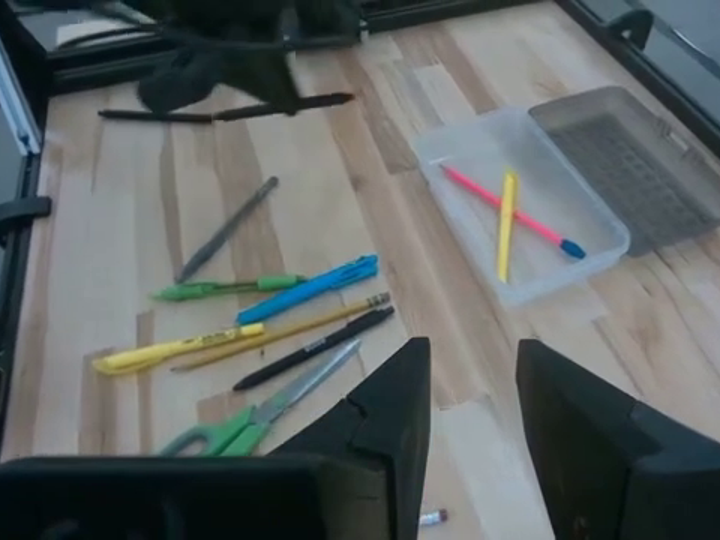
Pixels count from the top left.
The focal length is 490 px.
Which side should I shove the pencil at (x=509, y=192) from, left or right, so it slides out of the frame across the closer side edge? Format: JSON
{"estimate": "left"}
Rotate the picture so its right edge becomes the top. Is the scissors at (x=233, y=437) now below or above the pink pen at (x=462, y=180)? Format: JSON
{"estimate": "below"}
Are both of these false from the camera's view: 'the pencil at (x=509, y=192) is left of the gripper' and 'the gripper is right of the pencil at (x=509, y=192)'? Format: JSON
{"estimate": "yes"}
